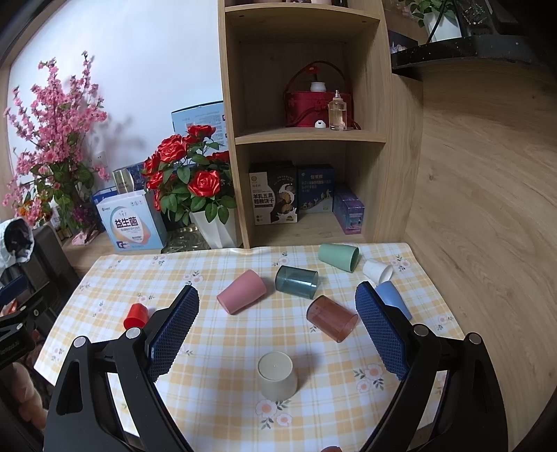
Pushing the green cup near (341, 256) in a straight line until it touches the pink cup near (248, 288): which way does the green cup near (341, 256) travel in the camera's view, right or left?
left
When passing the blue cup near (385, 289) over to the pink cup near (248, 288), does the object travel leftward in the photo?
yes
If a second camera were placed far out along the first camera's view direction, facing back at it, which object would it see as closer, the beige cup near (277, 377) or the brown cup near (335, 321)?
the brown cup
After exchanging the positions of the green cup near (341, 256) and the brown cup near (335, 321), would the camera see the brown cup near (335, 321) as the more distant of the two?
yes
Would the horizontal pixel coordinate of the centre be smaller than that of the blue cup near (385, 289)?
yes
